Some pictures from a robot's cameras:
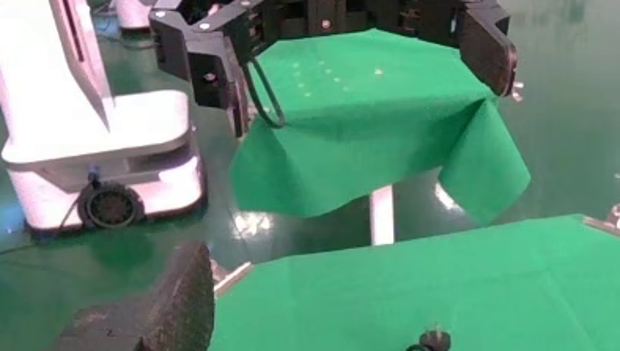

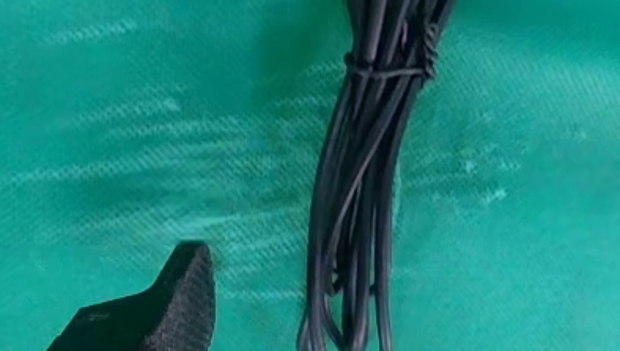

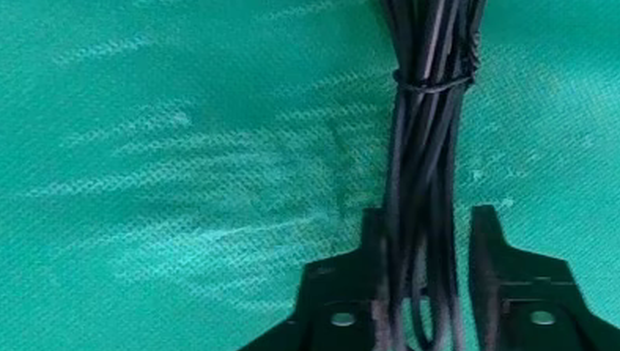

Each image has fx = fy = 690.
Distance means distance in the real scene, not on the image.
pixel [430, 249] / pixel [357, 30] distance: 5 centimeters
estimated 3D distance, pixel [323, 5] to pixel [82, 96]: 5 centimeters
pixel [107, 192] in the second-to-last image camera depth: 16 centimeters
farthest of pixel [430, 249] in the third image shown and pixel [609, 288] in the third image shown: pixel [609, 288] in the third image shown
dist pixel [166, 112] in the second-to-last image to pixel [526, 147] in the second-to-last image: 9 centimeters
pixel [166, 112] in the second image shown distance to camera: 15 centimeters
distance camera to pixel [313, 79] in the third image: 16 centimeters
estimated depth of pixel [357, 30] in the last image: 16 centimeters
